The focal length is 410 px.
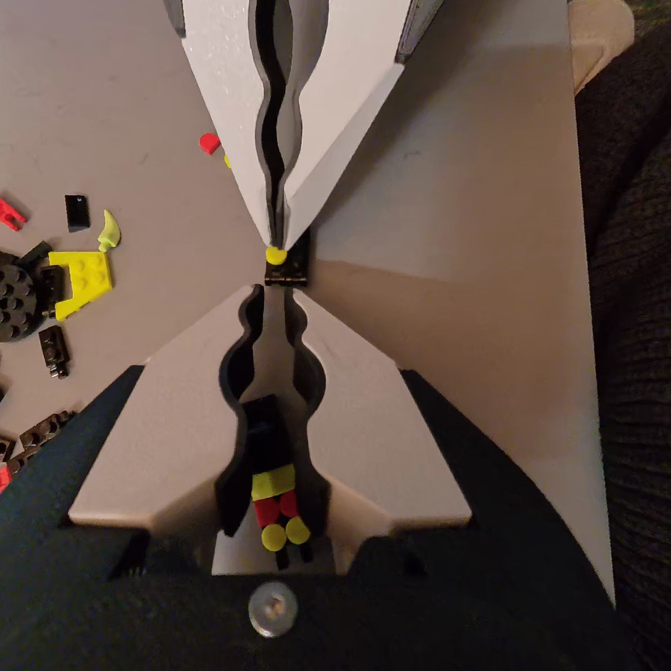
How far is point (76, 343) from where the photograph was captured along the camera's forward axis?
0.499 feet

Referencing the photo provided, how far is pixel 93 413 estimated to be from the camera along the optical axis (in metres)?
0.077

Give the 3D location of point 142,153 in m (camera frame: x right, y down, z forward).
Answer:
(-0.089, -0.082, 0.172)

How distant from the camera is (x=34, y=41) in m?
0.187

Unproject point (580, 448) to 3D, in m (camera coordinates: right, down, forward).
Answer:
(0.077, 0.036, 0.146)

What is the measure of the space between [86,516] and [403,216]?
0.477 ft

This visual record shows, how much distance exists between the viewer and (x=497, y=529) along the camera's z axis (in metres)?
0.068

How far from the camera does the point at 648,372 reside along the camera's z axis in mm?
126

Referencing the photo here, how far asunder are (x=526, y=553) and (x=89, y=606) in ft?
0.198

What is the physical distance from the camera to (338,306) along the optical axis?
0.157 m

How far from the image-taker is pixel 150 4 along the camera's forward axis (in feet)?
0.627

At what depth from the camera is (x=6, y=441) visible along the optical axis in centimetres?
14.0

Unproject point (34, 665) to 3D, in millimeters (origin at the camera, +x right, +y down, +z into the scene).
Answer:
(-34, 37, 41)

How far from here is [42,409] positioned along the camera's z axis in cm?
14.6
